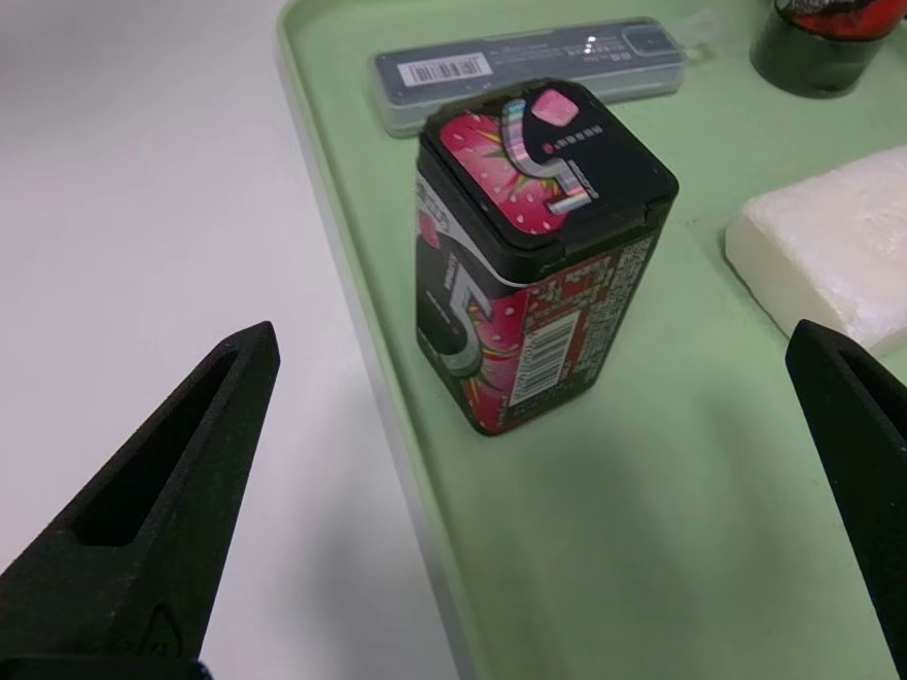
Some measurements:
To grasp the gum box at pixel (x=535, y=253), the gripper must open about 0.053 meters.
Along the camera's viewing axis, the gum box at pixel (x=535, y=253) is 0.124 meters out.
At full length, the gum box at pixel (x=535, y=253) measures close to 0.084 meters.
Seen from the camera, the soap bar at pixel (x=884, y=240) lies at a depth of 0.210 meters.
